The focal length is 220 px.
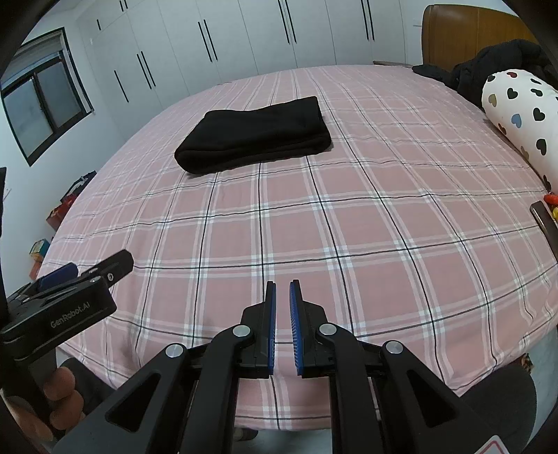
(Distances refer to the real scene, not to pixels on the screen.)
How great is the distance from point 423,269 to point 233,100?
946 mm

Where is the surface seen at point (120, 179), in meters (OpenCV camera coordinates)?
(-0.568, -0.189, 0.593)

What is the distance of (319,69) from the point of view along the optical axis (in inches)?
41.11

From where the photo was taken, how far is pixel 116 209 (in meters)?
0.467

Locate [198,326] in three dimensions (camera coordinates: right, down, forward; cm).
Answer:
(-10.4, 11.7, 24.1)

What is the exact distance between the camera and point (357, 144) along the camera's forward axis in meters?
0.424

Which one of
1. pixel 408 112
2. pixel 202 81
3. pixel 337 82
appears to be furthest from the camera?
pixel 202 81

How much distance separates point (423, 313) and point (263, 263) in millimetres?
212

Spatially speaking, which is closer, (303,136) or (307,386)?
(307,386)

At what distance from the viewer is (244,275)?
278 mm

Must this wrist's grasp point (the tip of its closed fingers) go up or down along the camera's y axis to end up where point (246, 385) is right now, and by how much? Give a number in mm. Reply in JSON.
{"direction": "down", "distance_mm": 120}

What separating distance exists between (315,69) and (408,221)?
4.089 feet

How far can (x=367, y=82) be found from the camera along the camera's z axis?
72.8 cm

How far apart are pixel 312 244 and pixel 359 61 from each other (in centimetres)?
226.4

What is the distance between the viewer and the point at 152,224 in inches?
15.28

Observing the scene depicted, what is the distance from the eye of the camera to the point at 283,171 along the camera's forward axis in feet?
1.319

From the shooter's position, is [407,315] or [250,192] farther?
[250,192]

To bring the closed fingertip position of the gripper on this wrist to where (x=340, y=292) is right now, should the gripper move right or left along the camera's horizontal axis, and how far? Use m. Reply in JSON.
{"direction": "right", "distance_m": 0.068}

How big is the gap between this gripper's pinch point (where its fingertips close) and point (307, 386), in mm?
124

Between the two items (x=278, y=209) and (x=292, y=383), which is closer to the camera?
(x=292, y=383)

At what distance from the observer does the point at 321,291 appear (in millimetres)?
248

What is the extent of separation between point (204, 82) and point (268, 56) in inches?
27.60

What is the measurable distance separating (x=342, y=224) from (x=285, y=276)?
0.112 m

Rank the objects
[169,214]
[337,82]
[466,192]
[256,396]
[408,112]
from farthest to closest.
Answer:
[337,82] > [408,112] > [169,214] > [466,192] > [256,396]

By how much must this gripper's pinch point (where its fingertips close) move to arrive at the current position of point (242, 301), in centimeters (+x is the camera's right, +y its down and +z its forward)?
(-5.0, 4.7, 12.6)

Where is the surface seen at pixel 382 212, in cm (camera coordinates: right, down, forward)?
(15.0, -3.1, 30.0)

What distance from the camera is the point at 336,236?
0.956ft
